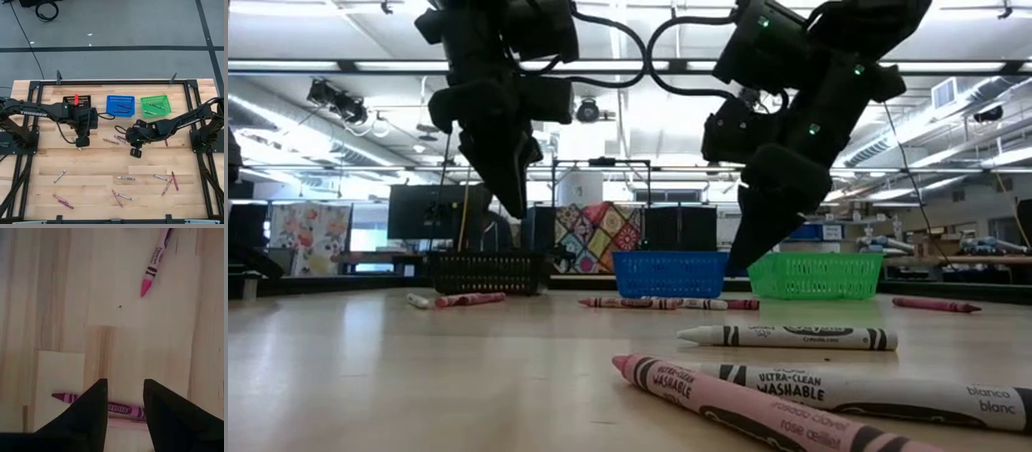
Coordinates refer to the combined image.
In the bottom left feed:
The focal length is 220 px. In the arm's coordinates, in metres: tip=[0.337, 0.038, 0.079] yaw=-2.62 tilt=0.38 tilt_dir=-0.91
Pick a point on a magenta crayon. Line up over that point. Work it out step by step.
Magenta crayon: pixel (122, 410)
Spot straight below the gripper: (127, 375)
Offset right in the picture ≈ -0.004 m
Offset up in the picture ≈ -0.030 m
Picture right, in the arm's axes = (cos(yaw), sin(yaw)) = (cos(-2.62), sin(-2.62)) = (-0.867, -0.498)
Picture up, in the arm's axes = (-sin(yaw), cos(yaw)) = (0.498, -0.867)
Move = offset right × picture right + offset up × picture up = -0.004 × (-0.867, -0.498) + (-0.030) × (0.498, -0.867) = (-0.011, 0.028) m
New position = tip + move = (0.337, 0.038) + (-0.011, 0.028) = (0.326, 0.066) m
Distance to move = √((-0.011)² + 0.028²) = 0.030 m
Lined up already (within 0.02 m)? 0.030 ≥ 0.02, so no
